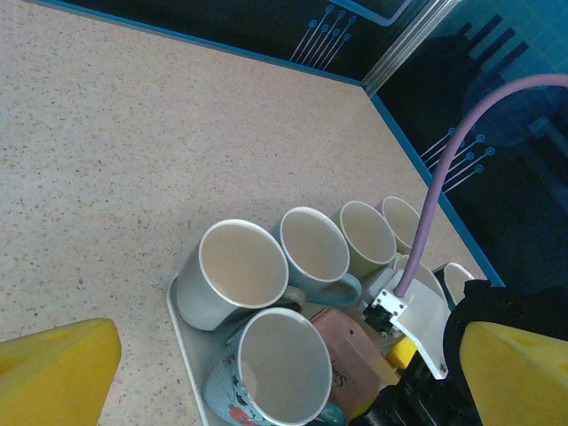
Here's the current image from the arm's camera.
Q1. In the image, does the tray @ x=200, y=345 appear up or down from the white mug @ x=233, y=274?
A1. Down

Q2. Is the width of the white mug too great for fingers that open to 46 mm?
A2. Yes

